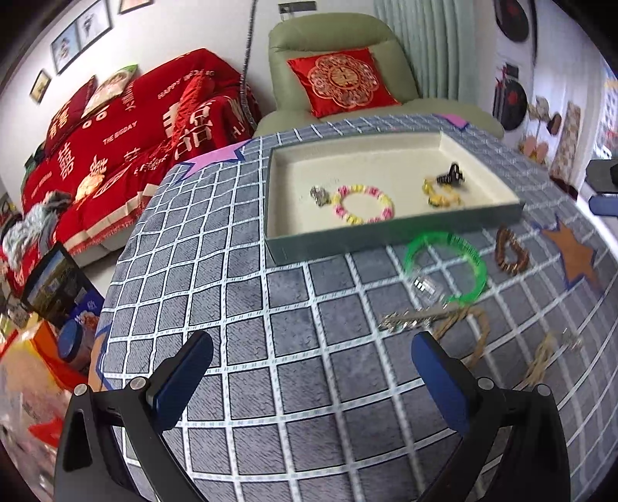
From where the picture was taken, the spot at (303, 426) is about 129 millimeters away.
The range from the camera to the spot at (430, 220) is 191 millimeters.
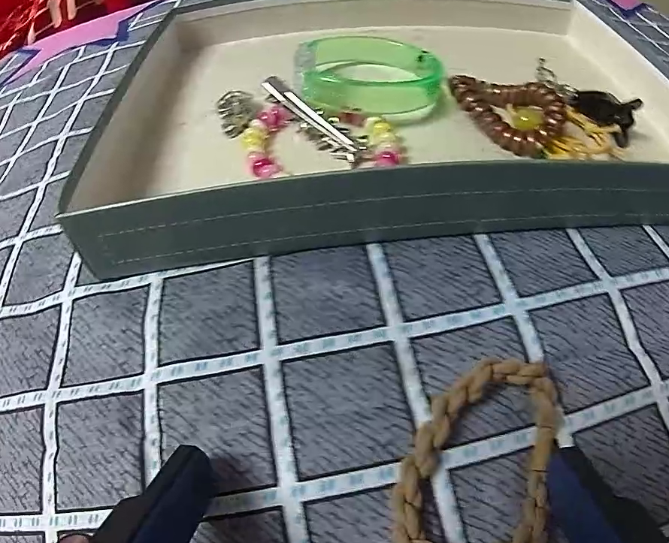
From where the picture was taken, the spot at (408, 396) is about 126 millimeters away.
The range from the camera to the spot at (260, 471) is 115 millimeters.
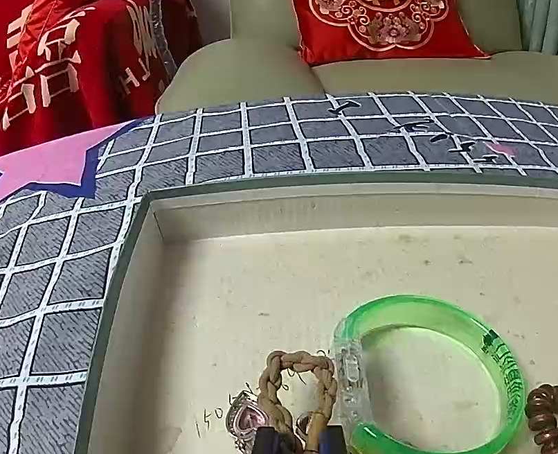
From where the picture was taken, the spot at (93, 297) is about 205 millimeters away.
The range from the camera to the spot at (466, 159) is 290 millimeters.
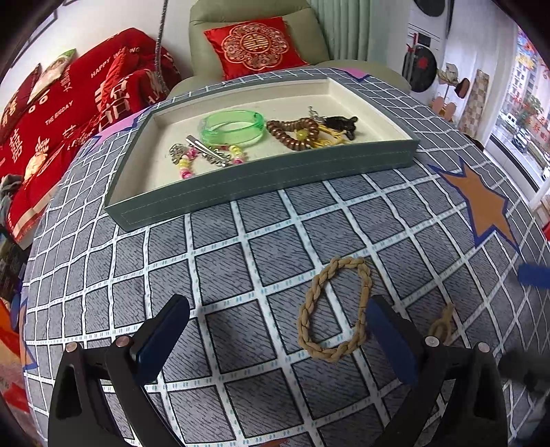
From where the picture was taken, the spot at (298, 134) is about 194 millimeters away.
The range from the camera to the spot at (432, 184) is 168 millimeters.
